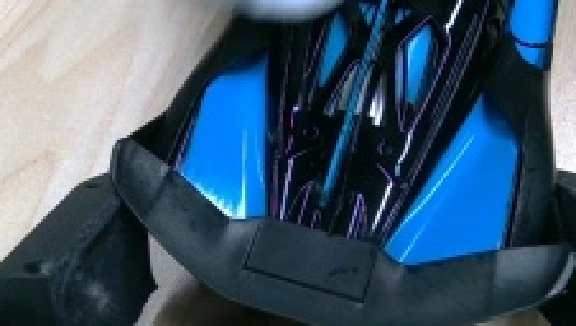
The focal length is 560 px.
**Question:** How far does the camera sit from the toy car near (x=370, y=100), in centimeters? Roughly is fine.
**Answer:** I'd say 8 cm.

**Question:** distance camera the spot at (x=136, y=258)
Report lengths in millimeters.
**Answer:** Its depth is about 87 mm.

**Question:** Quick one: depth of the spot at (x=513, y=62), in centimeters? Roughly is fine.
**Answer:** I'd estimate 8 cm.

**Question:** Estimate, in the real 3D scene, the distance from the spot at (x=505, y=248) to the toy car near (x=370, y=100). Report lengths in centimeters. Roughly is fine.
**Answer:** I get 3 cm.

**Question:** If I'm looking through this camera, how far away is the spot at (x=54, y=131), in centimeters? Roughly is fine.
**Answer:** I'd estimate 13 cm.

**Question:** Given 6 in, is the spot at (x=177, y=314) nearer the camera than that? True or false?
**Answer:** True.

